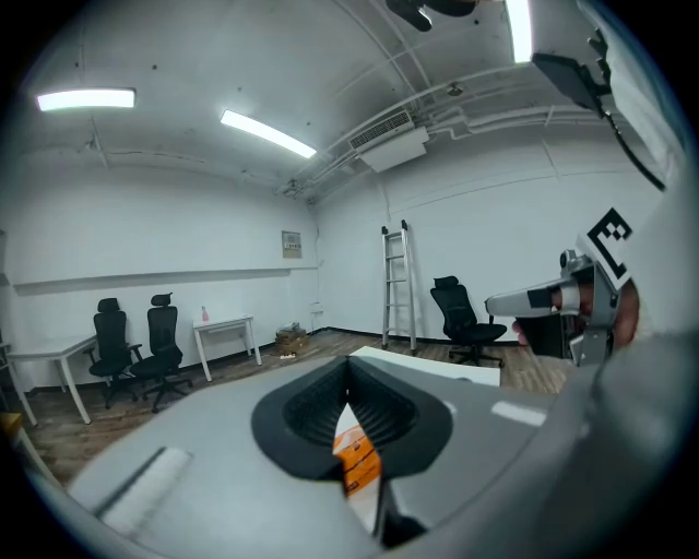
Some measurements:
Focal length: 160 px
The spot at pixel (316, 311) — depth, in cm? 324.0
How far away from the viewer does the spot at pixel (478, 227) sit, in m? 1.627
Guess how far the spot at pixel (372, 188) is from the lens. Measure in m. 2.485
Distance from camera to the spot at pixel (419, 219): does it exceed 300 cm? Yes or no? No
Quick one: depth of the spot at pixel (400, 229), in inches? 89.7
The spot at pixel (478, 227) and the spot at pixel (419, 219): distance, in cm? 77.0
